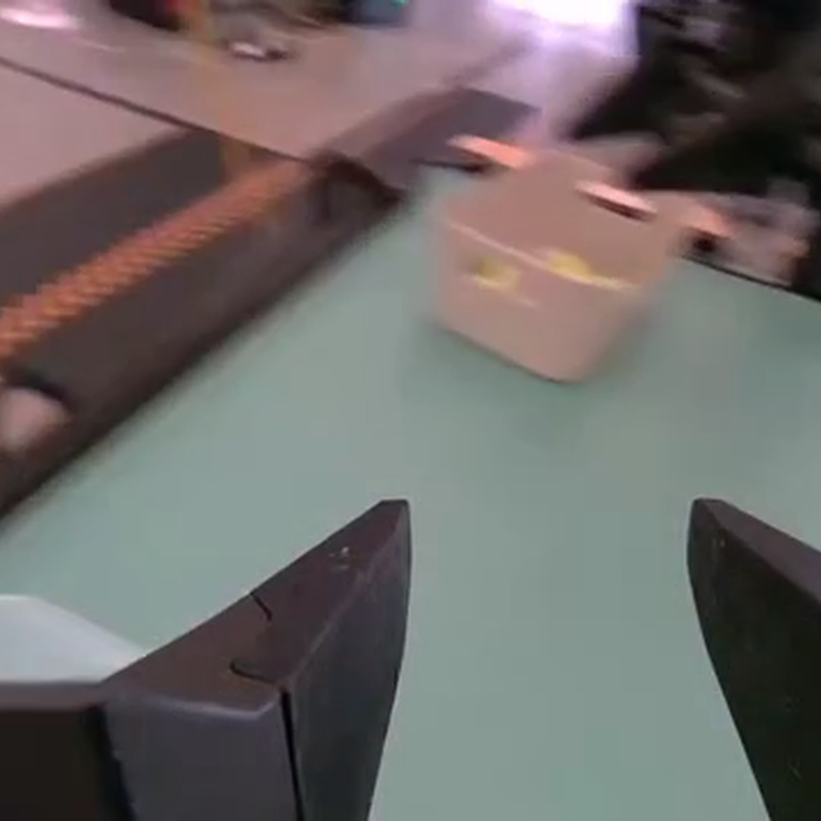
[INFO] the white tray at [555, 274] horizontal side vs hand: right
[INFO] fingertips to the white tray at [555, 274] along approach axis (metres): 0.354
